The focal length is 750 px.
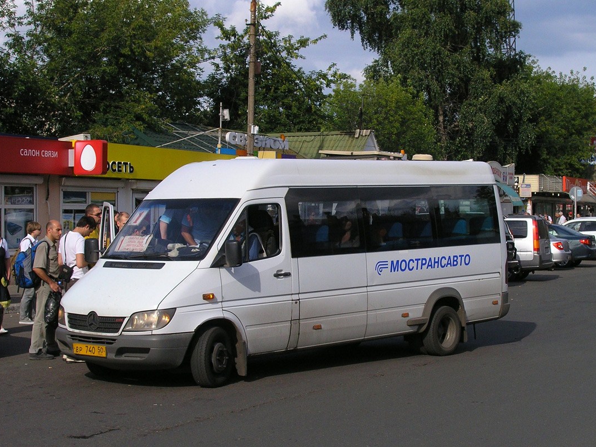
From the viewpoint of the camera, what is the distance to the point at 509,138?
4618 centimetres

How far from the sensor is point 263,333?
788cm

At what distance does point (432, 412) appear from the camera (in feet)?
21.8

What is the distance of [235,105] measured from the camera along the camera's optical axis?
46.8 m

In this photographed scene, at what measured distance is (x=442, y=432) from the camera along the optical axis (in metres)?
6.01

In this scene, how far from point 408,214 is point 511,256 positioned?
1033 cm

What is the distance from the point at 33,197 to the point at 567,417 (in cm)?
1626

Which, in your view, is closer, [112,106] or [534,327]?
[534,327]

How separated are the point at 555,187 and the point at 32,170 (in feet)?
128

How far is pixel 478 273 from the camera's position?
33.0 feet

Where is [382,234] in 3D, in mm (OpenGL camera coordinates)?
(1028, -133, -9107)

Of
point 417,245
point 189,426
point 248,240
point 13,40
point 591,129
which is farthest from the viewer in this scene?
point 591,129

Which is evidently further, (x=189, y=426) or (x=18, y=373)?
(x=18, y=373)

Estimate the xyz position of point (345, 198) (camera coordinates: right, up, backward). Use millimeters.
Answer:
(563, 295, -8858)

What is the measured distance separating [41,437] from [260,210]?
10.7 ft

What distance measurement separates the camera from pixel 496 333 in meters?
11.6

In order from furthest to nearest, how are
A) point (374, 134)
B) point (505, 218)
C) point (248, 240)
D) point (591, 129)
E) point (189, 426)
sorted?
1. point (591, 129)
2. point (374, 134)
3. point (505, 218)
4. point (248, 240)
5. point (189, 426)

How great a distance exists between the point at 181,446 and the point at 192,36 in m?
36.2

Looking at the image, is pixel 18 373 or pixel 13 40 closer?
pixel 18 373

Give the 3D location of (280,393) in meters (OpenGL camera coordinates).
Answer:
(-0.17, -1.69, -7.46)

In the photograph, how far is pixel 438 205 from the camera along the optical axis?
9.78 meters

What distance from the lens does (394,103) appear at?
3614 centimetres

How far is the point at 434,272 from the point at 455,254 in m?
0.47
